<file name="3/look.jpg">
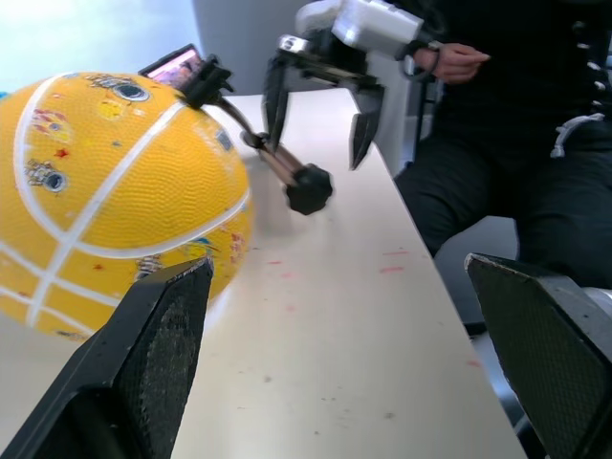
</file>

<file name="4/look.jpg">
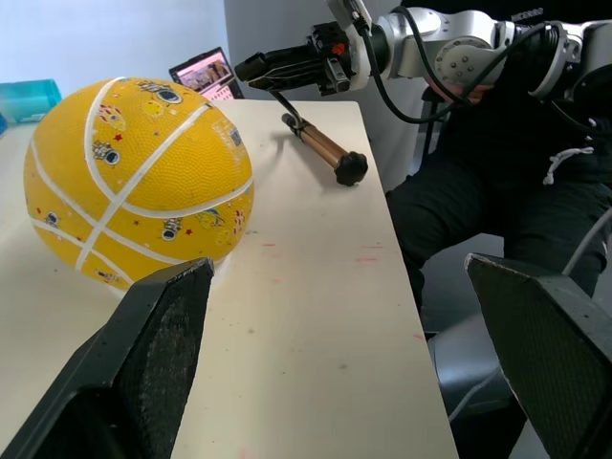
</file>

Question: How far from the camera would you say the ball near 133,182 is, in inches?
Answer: 8.4 inches

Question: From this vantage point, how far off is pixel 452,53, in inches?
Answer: 14.2 inches

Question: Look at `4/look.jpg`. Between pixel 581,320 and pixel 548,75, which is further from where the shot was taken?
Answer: pixel 548,75

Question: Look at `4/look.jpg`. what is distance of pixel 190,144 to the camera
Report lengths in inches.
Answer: 9.0 inches

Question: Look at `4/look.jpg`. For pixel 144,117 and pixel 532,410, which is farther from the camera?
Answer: pixel 144,117

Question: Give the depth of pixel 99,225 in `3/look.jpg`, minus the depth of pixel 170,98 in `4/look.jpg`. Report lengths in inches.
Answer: -2.7 inches

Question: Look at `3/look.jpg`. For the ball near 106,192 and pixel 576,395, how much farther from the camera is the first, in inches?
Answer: 4.1 inches

